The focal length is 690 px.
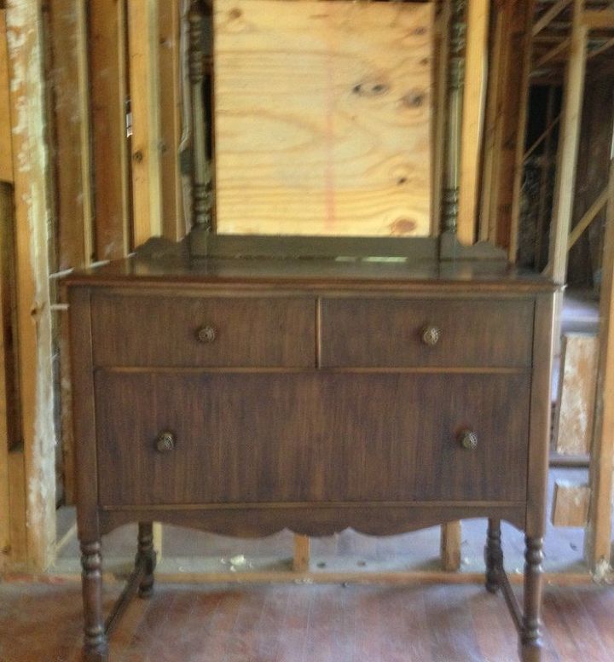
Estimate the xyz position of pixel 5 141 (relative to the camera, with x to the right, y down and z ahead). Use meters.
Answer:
(-0.84, -0.53, 1.94)

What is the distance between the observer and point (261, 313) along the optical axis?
1450 millimetres

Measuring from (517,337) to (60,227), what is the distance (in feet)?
5.00

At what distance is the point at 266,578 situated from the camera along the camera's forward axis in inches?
82.4

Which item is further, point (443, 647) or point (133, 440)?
point (443, 647)

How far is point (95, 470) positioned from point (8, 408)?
2.43 ft

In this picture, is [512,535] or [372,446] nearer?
[372,446]

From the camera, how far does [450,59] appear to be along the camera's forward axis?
179 centimetres

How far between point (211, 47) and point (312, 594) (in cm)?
157

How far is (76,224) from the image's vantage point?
88.1 inches

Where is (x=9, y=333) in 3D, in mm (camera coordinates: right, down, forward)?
(-888, 6, 2070)

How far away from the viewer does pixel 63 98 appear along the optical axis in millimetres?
2154

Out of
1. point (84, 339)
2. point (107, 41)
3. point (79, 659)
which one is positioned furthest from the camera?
point (107, 41)

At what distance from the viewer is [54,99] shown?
2.18m

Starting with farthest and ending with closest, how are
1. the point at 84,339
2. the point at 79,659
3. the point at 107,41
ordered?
the point at 107,41, the point at 79,659, the point at 84,339

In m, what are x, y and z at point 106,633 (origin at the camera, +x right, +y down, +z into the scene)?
(-0.49, 0.74, 1.70)

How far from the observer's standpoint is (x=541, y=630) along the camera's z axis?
1.68m

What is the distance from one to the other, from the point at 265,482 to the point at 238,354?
0.96 feet

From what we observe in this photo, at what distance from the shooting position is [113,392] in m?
1.47

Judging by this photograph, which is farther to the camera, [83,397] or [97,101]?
[97,101]

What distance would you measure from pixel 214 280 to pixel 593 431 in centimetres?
130

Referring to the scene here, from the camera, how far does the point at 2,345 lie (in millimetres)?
2021

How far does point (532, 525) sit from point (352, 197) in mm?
927
